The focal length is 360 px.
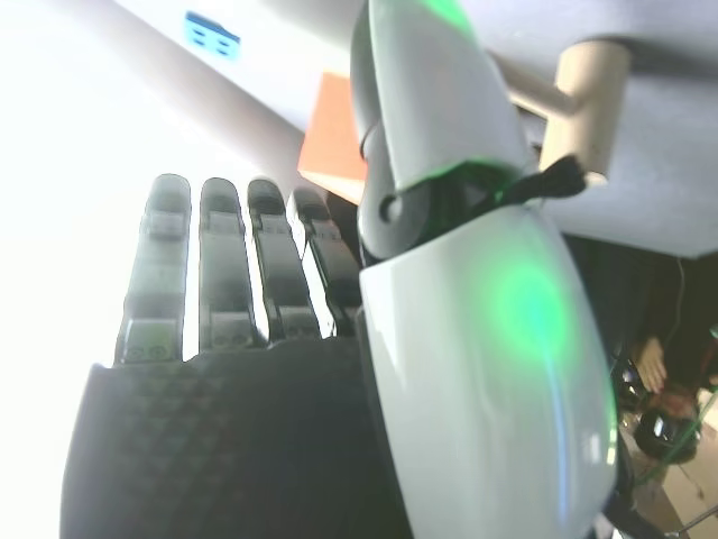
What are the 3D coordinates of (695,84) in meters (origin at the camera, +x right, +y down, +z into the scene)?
(0.199, -0.122, 0.198)

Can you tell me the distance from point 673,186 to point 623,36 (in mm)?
235

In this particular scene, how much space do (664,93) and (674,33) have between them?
0.188ft

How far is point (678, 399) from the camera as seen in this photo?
0.943 metres

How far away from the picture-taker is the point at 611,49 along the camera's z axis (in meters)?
0.187

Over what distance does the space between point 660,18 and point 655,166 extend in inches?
7.60

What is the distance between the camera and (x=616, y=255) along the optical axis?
868 mm

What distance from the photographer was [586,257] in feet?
2.866

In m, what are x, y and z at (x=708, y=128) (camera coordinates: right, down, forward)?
(0.242, -0.112, 0.232)

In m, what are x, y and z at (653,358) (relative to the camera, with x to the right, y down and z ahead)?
(0.757, 0.179, 0.889)

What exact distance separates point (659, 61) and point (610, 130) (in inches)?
1.90

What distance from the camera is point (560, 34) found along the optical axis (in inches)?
7.68

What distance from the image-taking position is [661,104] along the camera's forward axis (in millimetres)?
226

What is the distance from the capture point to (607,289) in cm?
87.6

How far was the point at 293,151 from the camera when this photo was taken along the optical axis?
55.2cm

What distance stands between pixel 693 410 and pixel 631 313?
1.207ft

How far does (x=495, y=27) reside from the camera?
8.12 inches
